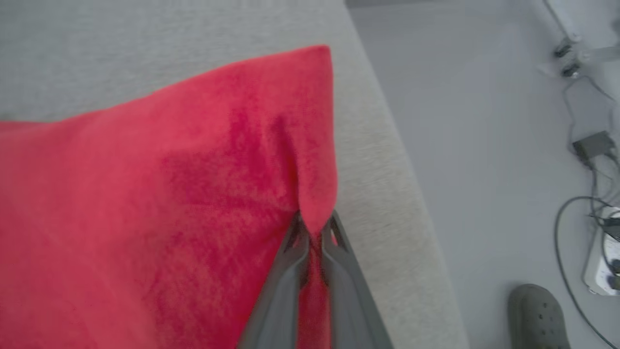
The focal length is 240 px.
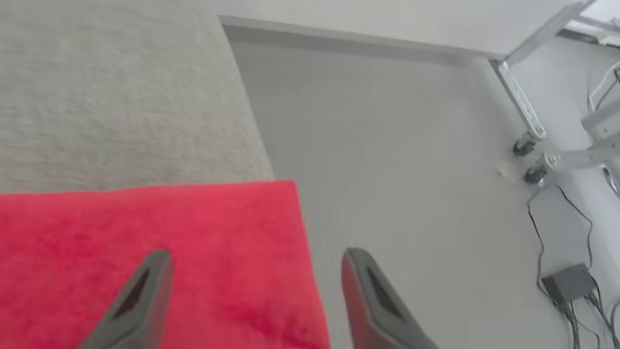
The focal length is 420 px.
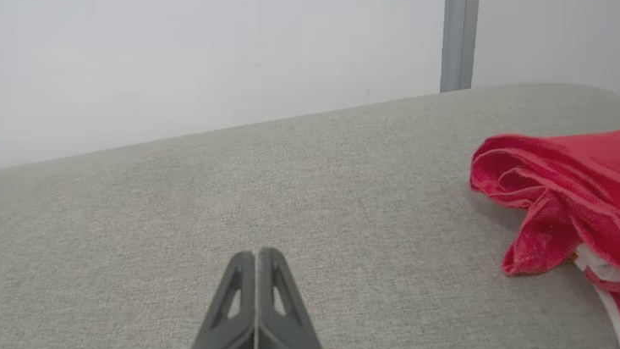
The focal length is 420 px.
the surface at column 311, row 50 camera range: 60 cm
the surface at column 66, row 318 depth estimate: 23 cm
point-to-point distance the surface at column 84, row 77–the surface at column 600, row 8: 74 cm
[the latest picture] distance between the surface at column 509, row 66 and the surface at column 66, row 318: 67 cm
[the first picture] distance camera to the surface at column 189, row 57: 18 cm
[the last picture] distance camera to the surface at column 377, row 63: 63 cm
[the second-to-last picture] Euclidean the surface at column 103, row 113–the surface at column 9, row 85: 5 cm
